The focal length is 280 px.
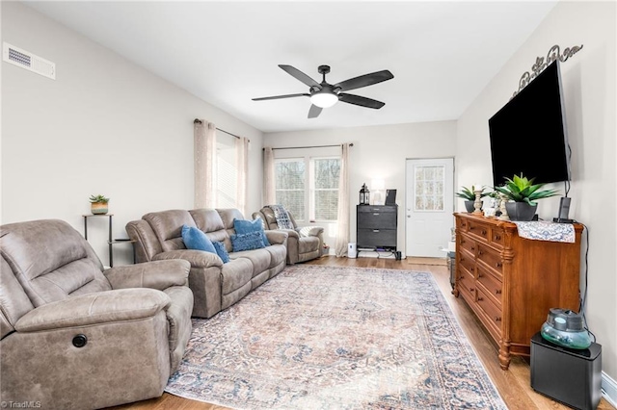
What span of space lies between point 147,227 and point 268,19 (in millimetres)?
2296

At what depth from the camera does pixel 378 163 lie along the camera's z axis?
229 inches

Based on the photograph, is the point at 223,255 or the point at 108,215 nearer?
the point at 108,215

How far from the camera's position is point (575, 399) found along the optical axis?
60.3 inches

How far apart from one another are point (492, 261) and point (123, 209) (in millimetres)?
3603

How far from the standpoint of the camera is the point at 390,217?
5531mm

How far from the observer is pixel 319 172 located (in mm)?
6188

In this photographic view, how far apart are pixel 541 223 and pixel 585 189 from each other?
0.39 m

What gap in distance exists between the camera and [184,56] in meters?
2.95

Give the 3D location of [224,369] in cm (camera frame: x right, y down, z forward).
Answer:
(-58, 112, 192)

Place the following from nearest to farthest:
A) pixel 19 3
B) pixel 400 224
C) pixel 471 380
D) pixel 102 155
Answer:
pixel 471 380
pixel 19 3
pixel 102 155
pixel 400 224

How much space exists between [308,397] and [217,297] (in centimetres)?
147

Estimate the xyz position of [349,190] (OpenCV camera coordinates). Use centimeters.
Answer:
(86, -31, 588)

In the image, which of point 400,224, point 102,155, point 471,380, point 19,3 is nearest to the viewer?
point 471,380

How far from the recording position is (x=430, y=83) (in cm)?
365

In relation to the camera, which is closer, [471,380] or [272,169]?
[471,380]

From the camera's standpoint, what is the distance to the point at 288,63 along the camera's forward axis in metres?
3.05

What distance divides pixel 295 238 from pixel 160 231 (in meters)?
2.43

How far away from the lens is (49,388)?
4.67ft

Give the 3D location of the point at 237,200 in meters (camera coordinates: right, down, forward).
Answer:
(-1.31, -0.08, 5.18)

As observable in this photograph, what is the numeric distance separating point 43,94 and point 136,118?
0.92 m

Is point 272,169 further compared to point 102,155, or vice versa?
point 272,169

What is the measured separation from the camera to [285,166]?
20.9ft
